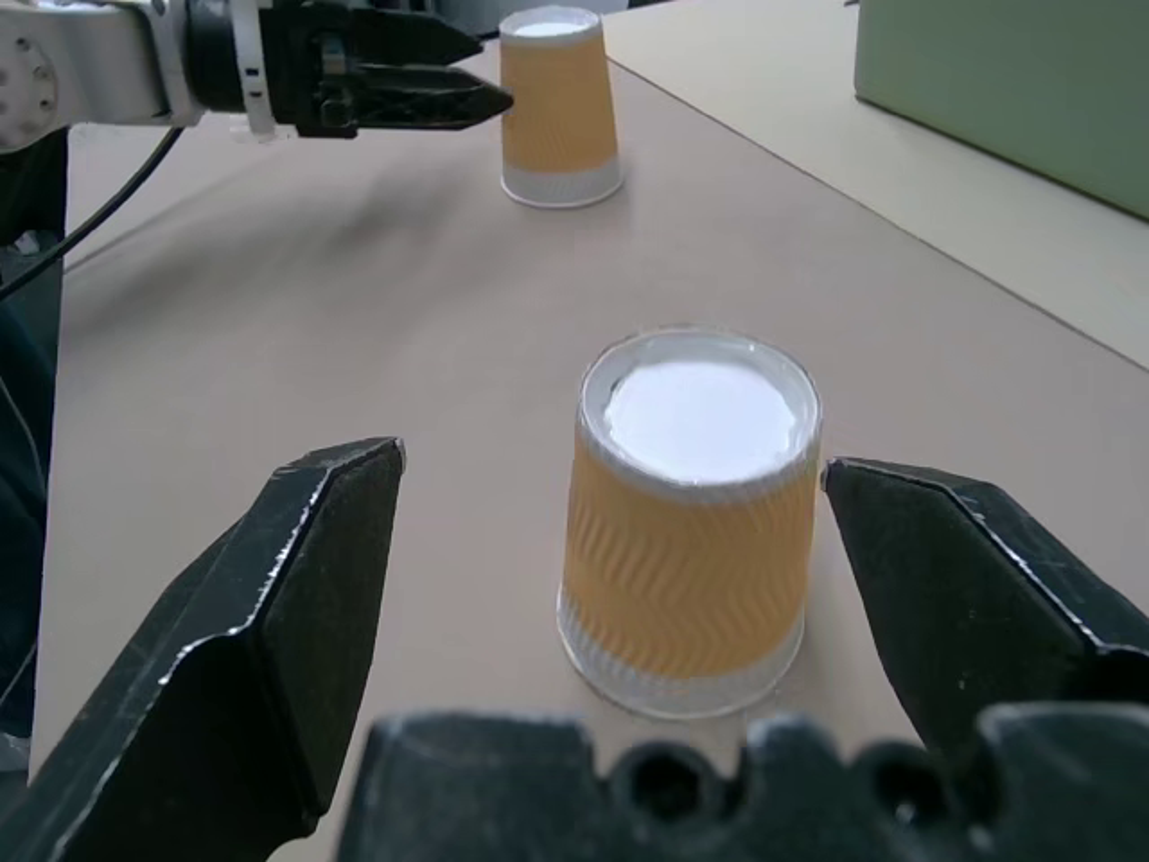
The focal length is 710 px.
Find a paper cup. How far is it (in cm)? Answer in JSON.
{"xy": [701, 422], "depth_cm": 15.6}
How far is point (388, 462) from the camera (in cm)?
9.6
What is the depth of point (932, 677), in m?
0.078
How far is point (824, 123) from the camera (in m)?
0.464
